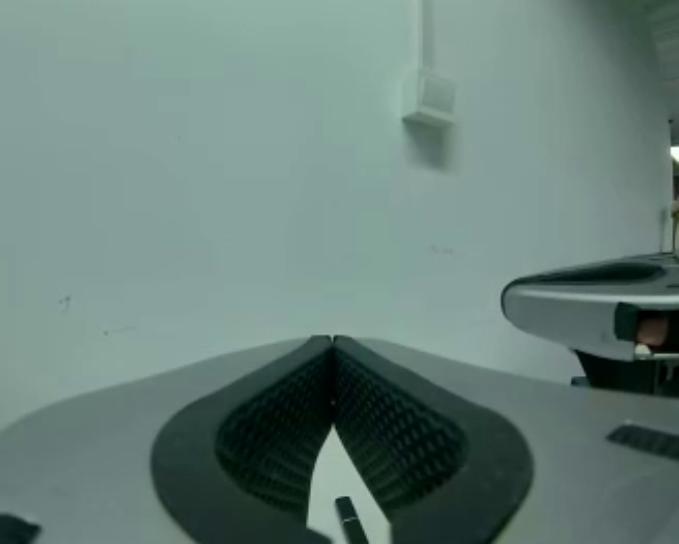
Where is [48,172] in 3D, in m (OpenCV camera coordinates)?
(-0.376, -0.102, 0.298)

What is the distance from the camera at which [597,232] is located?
32.56 inches

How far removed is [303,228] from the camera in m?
0.450

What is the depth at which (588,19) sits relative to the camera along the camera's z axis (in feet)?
2.343

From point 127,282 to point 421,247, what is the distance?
1.501 feet

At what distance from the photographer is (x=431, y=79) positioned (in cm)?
43.8

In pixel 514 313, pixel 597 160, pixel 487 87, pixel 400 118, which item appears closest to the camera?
pixel 514 313

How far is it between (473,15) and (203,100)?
23.79 inches

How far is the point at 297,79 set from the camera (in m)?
0.396

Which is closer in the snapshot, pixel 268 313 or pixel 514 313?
pixel 514 313

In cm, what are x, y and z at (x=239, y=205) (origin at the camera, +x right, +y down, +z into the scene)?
(-13.7, -8.6, 40.7)

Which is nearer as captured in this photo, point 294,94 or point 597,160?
point 294,94

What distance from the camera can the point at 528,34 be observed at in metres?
0.583

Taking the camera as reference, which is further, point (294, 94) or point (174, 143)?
point (294, 94)

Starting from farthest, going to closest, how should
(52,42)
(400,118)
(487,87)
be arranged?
(487,87) → (400,118) → (52,42)

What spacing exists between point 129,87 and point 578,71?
1161mm

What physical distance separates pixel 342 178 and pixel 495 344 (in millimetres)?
512

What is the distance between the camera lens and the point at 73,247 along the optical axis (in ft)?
1.092

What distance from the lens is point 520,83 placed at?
1.934 ft

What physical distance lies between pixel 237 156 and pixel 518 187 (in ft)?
1.949

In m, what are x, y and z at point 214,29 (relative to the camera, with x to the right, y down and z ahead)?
(-0.181, -0.333, 0.332)

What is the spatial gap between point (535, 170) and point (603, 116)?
51.7 cm

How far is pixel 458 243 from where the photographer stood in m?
0.579
